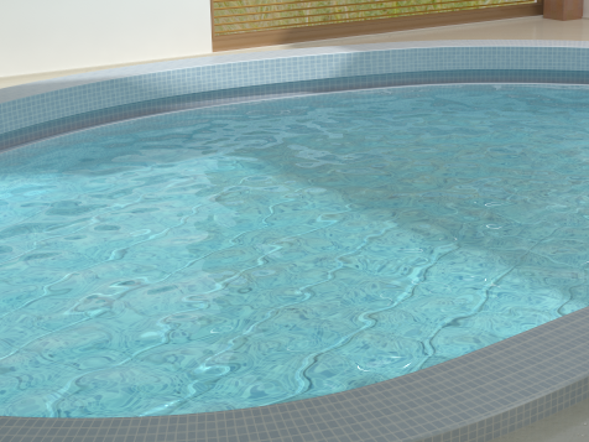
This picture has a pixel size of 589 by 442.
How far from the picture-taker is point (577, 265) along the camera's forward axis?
5.13 metres

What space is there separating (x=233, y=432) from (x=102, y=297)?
2022 millimetres

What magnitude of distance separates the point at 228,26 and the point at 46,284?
12397mm

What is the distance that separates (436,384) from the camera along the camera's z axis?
3277 mm

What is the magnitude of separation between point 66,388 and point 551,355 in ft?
5.84

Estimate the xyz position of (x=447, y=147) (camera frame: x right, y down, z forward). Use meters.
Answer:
(1.03, -0.49, 7.31)

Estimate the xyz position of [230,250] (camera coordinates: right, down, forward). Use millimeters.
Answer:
(-309, 145, 5481)

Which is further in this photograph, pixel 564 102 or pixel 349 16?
pixel 349 16

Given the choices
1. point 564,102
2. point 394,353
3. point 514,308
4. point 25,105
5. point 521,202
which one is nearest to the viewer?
point 394,353

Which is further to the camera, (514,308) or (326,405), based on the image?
(514,308)

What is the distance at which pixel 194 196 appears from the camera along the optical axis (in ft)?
21.0

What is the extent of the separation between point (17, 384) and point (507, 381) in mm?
1873

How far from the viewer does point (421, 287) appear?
4927 mm

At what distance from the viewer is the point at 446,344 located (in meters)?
4.34

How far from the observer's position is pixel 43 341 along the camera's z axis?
452 cm

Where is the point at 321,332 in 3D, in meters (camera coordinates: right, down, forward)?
(0.11, 0.45, 4.50)

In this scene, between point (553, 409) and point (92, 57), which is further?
point (92, 57)

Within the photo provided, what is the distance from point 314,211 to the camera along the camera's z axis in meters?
6.06

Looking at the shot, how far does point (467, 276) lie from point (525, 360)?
1.65m

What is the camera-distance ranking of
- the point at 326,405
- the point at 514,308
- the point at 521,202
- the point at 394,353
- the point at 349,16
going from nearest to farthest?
the point at 326,405
the point at 394,353
the point at 514,308
the point at 521,202
the point at 349,16

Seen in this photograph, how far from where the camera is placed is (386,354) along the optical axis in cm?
428

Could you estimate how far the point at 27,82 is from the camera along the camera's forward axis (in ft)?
27.7

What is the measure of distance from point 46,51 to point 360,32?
3.15 metres
